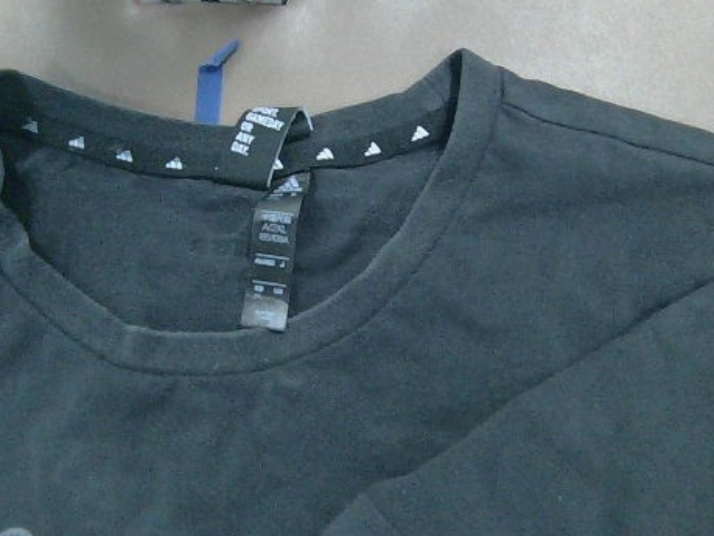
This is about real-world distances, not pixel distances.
From the spot at (338, 462) to the spot at (112, 473) it is 7.8 centimeters.
Of the spot at (375, 0) and the spot at (112, 473), the shallower in depth is the spot at (112, 473).
Along the camera's viewing axis, the spot at (587, 215) is 27.0 centimeters out.
Compared with the spot at (92, 418), the spot at (7, 0) is farther from the lens by 5.1 centimeters.
The distance between the lens and the spot at (475, 339) is 25.7 centimeters.
From the viewpoint of this photo, the spot at (338, 462) is 24.6 centimeters away.
